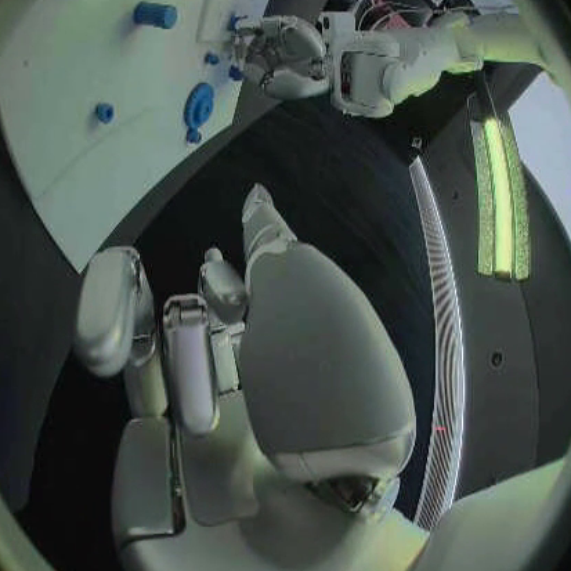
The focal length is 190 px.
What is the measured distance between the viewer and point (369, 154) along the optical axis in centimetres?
171.8

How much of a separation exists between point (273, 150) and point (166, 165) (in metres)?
0.931

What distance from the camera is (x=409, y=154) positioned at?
2454 millimetres

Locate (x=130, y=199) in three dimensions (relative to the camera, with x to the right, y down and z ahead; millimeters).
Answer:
(-210, -94, 189)

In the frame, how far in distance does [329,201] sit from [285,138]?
46.1cm

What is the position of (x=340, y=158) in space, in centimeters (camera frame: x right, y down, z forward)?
(46.1, -81.6, 134.7)

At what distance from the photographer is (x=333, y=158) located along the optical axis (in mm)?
1297

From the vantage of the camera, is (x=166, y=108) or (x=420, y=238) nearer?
(x=166, y=108)

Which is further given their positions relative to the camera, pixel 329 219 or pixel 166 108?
pixel 329 219

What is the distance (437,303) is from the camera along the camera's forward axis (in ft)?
4.474

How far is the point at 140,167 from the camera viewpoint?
0.178 meters

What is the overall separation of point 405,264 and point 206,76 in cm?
152.4

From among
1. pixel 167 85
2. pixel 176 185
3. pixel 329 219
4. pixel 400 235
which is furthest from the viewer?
pixel 400 235

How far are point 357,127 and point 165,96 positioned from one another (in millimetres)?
2417

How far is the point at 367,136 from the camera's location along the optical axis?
193.8cm

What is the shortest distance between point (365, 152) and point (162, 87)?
6.719 feet

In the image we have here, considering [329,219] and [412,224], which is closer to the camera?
[329,219]

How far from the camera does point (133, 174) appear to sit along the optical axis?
0.564 feet

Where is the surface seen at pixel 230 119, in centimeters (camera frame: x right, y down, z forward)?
(-12.2, -30.6, 35.1)

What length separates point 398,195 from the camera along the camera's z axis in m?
1.713

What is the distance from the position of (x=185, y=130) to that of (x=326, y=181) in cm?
106.0

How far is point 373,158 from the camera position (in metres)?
1.734

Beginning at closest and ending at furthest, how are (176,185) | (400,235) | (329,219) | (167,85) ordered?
(167,85) < (176,185) < (329,219) < (400,235)
